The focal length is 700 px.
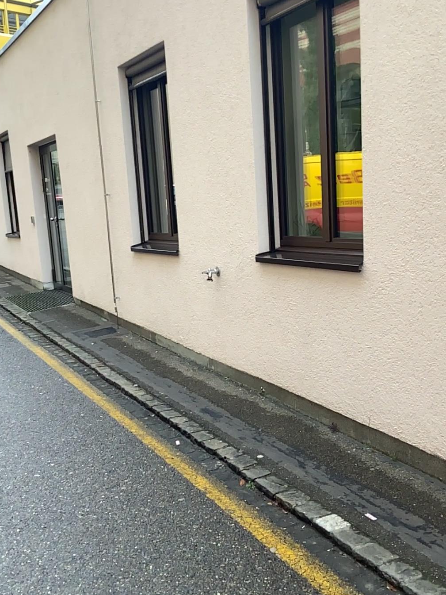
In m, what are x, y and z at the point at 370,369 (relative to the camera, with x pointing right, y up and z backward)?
(0.83, -0.40, -3.95)

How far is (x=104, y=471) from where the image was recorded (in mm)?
3921

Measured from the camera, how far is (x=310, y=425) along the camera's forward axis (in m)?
4.44

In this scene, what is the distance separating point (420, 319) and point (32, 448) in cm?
240

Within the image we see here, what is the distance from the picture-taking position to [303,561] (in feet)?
9.58

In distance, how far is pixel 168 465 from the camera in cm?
401

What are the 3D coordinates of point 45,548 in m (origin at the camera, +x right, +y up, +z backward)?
(-0.78, -1.11, -3.09)

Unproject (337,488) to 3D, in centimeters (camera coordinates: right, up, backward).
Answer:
(58, -98, -356)

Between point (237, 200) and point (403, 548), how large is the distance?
2.74 metres

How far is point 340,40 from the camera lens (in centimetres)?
431

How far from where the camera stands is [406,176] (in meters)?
3.48

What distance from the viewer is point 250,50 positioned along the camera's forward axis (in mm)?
4676

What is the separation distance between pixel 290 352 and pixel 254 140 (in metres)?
1.44

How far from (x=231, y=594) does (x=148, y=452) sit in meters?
1.61

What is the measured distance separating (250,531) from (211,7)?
358cm

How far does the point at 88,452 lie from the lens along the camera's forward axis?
13.8 feet

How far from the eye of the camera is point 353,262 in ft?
13.4
